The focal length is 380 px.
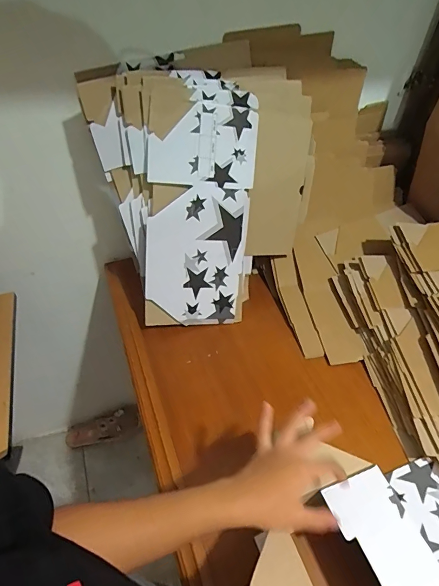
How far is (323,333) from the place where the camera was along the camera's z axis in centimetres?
76.3

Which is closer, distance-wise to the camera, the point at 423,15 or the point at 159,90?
the point at 159,90

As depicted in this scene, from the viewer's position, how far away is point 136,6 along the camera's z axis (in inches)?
19.78

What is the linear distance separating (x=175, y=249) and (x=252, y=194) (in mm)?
184

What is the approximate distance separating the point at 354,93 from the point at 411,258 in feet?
1.22

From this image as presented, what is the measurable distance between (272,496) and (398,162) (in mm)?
867

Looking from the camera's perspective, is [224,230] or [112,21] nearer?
[112,21]

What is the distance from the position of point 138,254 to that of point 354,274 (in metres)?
0.45

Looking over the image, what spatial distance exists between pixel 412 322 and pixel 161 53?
26.43 inches

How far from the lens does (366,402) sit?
68.5 cm

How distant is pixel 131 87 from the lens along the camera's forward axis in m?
0.60

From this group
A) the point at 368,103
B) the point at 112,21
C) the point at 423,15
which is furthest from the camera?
the point at 368,103

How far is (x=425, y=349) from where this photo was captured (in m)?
0.66

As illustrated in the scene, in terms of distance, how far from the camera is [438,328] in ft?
2.18

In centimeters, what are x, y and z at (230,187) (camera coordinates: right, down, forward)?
(2.1, -20.1, 71.6)

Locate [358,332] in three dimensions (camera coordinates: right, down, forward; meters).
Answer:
(0.281, 0.080, 0.763)

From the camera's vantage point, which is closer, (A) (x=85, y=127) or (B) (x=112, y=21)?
(B) (x=112, y=21)

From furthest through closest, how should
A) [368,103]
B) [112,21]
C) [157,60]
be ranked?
[368,103] > [157,60] > [112,21]

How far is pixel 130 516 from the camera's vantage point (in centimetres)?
36.0

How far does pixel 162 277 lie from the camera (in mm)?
731

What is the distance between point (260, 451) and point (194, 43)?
0.72m

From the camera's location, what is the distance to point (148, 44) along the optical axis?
623 millimetres

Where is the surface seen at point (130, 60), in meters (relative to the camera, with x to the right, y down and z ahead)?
(-0.151, -0.393, 0.637)
